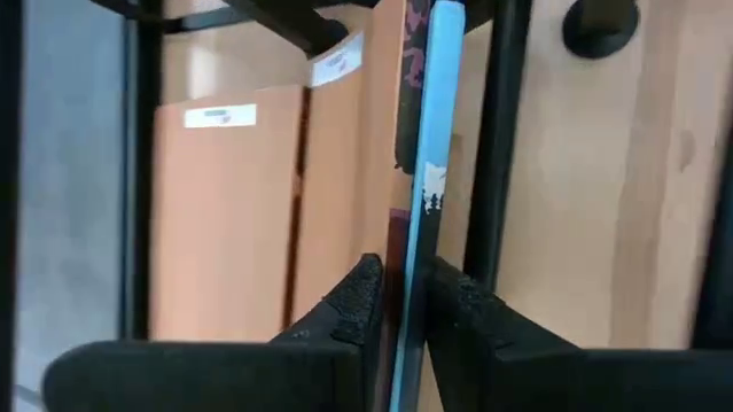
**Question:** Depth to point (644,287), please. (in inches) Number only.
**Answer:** 6.4

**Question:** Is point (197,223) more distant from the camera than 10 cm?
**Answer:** Yep

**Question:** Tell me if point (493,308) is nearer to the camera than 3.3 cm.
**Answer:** Nope

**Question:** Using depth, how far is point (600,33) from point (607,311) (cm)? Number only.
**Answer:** 12.6

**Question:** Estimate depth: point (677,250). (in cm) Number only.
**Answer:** 15.7

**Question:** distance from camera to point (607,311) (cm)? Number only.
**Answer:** 16.9

